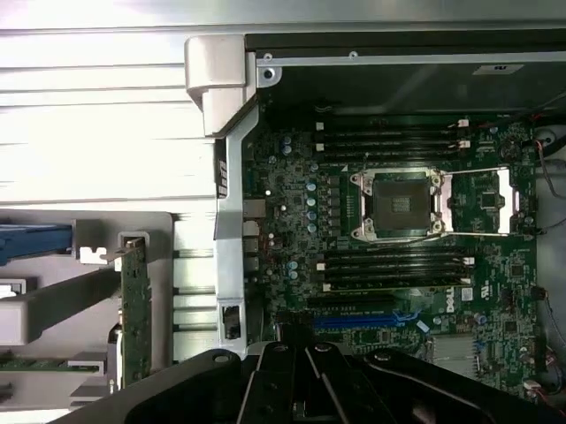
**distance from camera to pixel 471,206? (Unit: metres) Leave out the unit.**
0.356

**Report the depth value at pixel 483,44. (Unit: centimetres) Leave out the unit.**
20.5

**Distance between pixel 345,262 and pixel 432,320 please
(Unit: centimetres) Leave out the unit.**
11.1

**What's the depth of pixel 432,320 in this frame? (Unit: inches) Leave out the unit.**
14.1

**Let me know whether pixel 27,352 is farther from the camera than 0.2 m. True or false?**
True

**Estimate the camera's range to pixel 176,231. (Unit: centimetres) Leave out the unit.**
37.1

